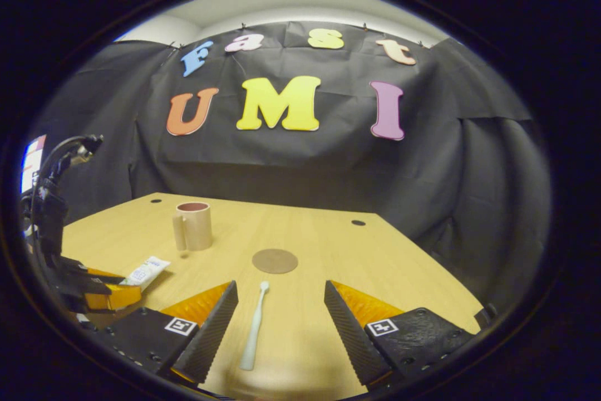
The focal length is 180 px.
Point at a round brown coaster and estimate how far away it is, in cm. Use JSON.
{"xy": [274, 260], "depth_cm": 33.2}
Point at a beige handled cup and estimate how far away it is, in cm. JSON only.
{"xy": [192, 216], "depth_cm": 31.1}
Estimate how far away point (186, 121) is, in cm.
72.6
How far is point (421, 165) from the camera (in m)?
0.560
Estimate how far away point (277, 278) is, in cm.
27.9
